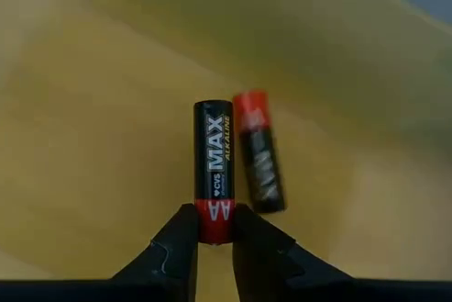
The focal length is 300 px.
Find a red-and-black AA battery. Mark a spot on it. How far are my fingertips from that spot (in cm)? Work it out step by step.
Where the fingertips would meet: at (212, 218), depth ≈ 10.9 cm
Red-and-black AA battery: at (214, 110), depth ≈ 10.2 cm
Ahead = object depth − fingertip depth = 10.2 − 10.9 = -0.7 cm
Right of the fingertips ≈ 0.0 cm
Down from the fingertips ≈ -3.8 cm
Straight-line distance = √(ahead² + right² + down²) = √((-0.7)² + 0.0² + (-3.8)²) = 3.9 cm
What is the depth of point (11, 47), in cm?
13.1
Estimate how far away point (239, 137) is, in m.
0.131
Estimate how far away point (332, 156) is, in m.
0.138
